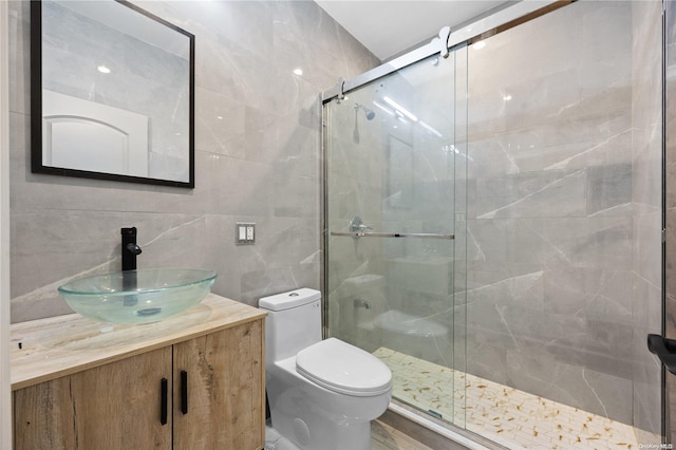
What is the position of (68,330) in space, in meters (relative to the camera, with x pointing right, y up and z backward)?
(-0.85, -0.33, -0.92)

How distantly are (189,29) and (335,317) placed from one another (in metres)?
1.85

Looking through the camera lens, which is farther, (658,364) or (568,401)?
(568,401)

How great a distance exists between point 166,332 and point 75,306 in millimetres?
244

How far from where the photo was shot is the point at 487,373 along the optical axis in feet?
6.73

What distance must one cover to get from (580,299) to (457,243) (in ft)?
2.94

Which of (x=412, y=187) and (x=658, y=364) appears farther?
(x=412, y=187)

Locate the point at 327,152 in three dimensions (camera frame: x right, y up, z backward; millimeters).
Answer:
(-70, 502, -2039)

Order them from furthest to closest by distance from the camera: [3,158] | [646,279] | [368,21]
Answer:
[368,21], [646,279], [3,158]

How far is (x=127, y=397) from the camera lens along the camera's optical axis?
0.79m

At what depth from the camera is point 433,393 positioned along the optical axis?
165 cm

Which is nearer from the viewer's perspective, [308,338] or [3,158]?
[3,158]

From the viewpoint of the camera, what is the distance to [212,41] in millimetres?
1460

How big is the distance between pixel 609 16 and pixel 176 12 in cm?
233

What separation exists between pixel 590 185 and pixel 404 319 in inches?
53.9

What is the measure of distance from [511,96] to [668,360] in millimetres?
1872

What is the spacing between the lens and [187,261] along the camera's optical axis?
4.48 ft

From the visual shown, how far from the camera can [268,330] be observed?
4.97 feet

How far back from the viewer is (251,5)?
1628mm

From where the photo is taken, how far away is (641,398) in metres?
1.49

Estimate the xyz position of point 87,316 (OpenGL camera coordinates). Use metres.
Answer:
(-0.72, -0.26, -0.85)

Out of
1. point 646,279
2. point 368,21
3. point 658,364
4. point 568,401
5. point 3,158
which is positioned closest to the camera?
point 3,158

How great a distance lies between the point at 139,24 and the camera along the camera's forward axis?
1234mm
